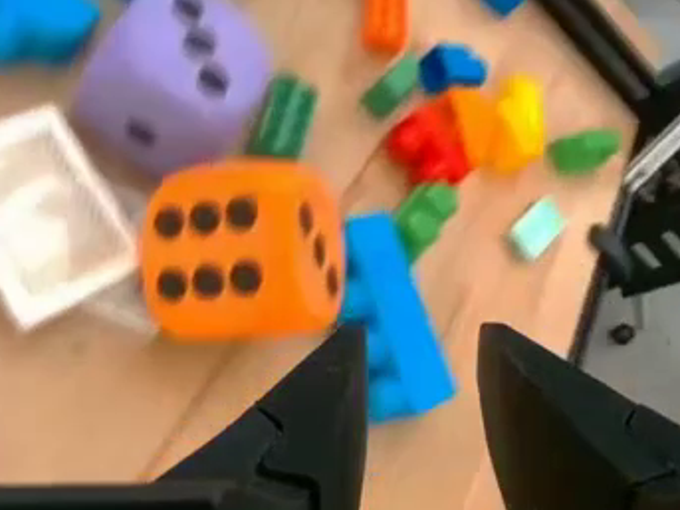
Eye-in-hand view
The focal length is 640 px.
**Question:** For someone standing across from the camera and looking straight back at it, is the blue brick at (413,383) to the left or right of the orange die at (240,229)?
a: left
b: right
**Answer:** a

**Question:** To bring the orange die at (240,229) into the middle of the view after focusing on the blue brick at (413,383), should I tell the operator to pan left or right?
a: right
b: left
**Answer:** b

